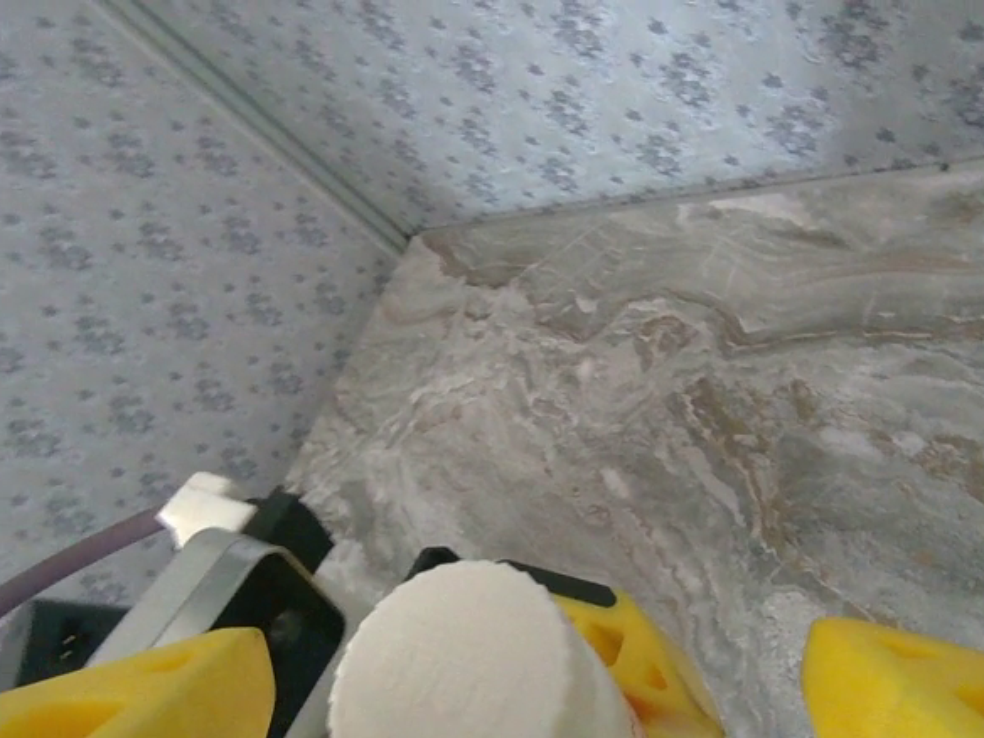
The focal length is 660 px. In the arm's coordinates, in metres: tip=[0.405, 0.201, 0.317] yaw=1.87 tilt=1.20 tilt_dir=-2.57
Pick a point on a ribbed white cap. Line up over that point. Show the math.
Ribbed white cap: at (467, 674)
Spot straight below the gripper: (537, 654)
Gap right in the picture ≈ -0.005 m
Gap up in the picture ≈ -0.004 m
Picture right, in the arm's axes = (cos(yaw), sin(yaw)) = (cos(1.87), sin(1.87)) = (-0.295, 0.956)
Picture up, in the arm's axes = (-sin(yaw), cos(yaw)) = (-0.956, -0.295)
Move = gap right × picture right + gap up × picture up = -0.005 × (-0.295, 0.956) + (-0.004) × (-0.956, -0.295) = (0.005, -0.004) m
Target = tip + move = (0.405, 0.201) + (0.005, -0.004) = (0.410, 0.197) m
Length of the move = √(0.005² + (-0.004)²) = 0.006 m
Lined up before moving (within 0.02 m)? 0.006 < 0.02, so yes
